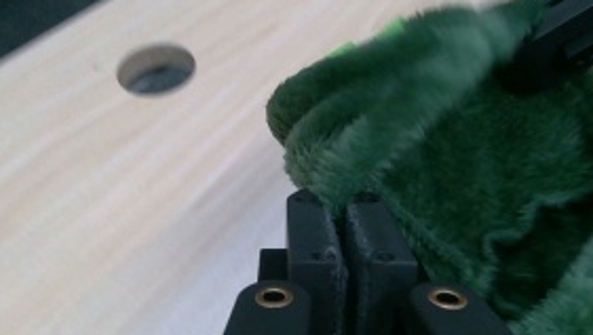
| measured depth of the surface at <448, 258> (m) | 0.148 |
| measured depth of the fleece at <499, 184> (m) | 0.154 |
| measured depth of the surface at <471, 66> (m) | 0.127 |
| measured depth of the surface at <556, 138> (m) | 0.154 |
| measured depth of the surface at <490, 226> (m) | 0.151 |
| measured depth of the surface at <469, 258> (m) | 0.151 |
